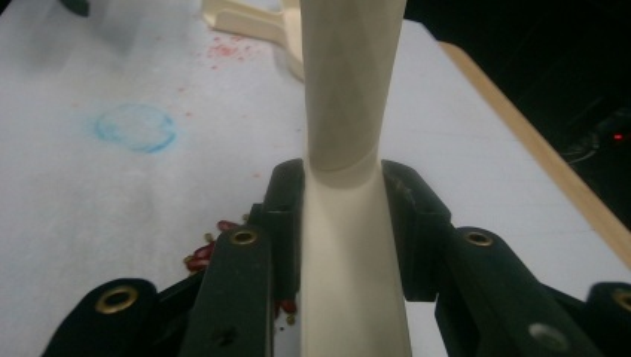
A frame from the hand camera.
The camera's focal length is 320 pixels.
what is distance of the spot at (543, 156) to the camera 40 cm
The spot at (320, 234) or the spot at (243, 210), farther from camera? the spot at (243, 210)
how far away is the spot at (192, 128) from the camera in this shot 23 cm
